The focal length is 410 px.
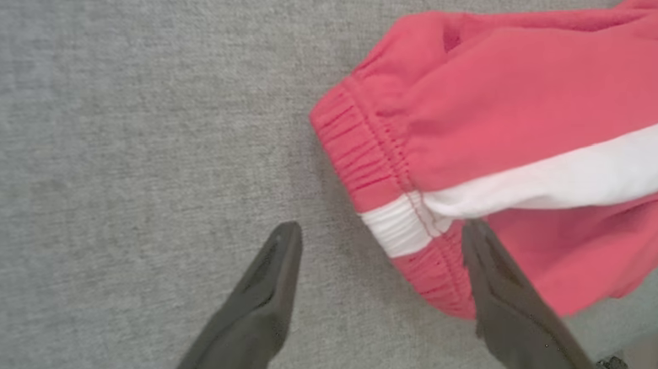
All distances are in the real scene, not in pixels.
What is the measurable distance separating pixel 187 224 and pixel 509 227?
4.03 inches

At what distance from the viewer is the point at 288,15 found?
135 millimetres

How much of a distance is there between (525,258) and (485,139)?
50 mm

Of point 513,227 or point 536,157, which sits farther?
point 513,227

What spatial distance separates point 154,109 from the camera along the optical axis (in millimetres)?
122

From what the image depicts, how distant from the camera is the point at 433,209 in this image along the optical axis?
0.350ft

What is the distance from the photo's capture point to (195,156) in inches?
4.95

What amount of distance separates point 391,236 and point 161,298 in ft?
0.226

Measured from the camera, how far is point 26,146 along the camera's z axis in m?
0.113

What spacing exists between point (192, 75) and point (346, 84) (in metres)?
0.046

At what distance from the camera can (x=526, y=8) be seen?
0.556ft

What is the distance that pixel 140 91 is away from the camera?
0.121 m

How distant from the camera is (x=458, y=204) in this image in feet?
0.343

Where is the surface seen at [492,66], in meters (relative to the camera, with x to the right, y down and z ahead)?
(0.045, -0.033, 0.110)

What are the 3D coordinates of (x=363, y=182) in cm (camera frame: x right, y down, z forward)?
(0.9, -0.1, 10.7)

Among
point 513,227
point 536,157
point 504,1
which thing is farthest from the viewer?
point 504,1

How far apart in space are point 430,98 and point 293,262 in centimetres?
5.4

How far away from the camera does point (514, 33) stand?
4.69 inches

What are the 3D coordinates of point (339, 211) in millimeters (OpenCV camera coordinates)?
(4, 9, 141)

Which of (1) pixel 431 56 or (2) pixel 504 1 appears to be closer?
(1) pixel 431 56

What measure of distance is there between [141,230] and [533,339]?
0.104m

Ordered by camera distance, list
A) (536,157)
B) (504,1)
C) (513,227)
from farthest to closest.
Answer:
(504,1) → (513,227) → (536,157)
